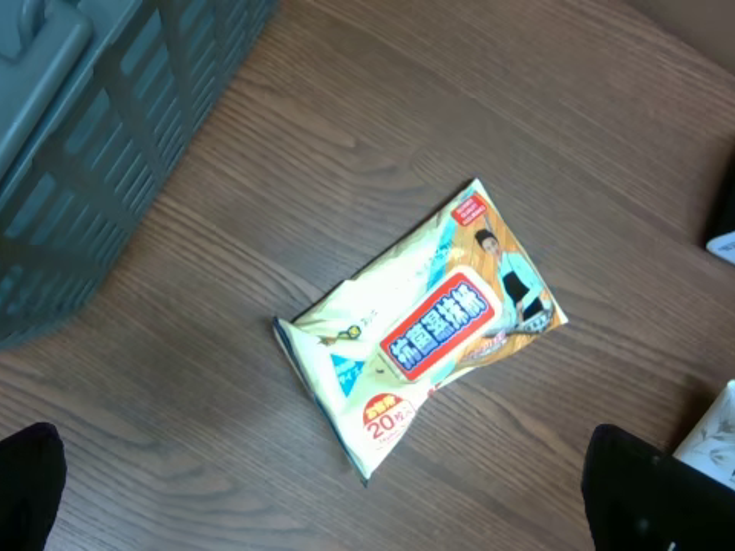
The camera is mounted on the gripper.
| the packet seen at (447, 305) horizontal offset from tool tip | Right: 0.098 m |
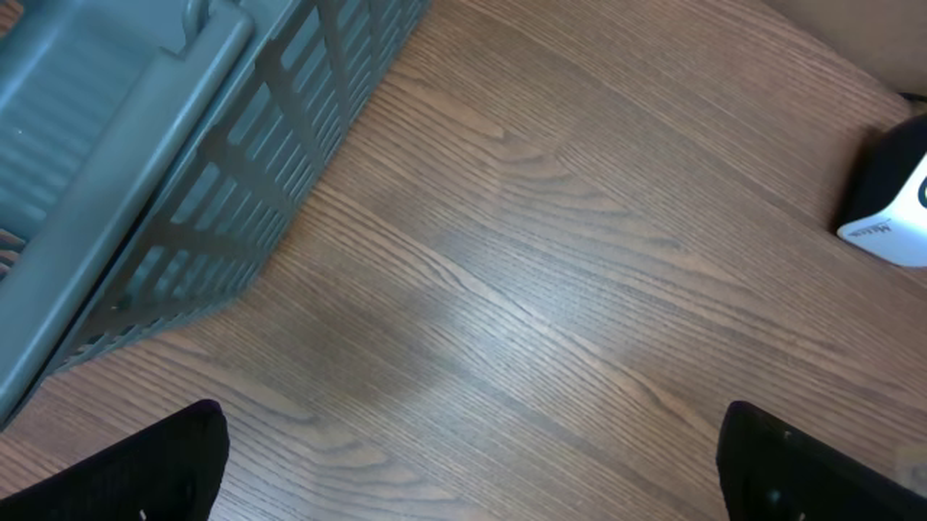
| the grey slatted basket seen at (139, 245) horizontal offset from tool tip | Left: 0.104 m |
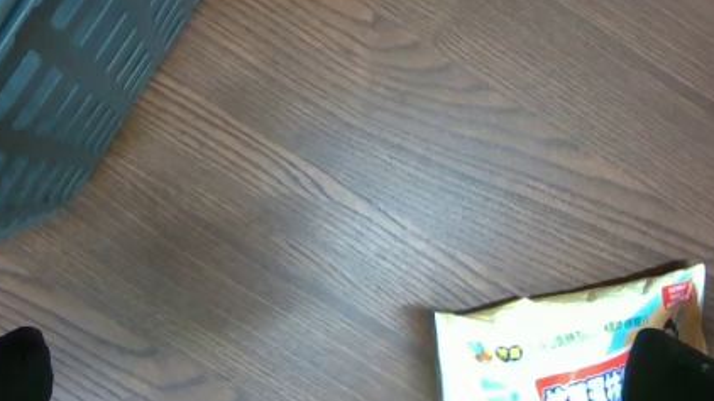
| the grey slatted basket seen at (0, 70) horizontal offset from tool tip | Left: 0.092 m |
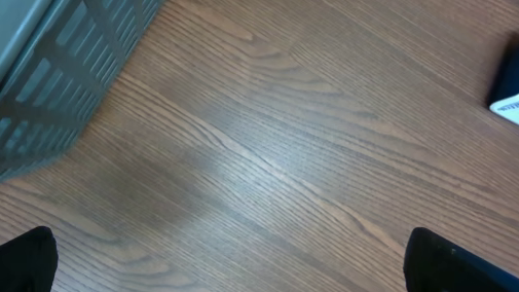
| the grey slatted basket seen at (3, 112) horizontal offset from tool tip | Left: 0.105 m |
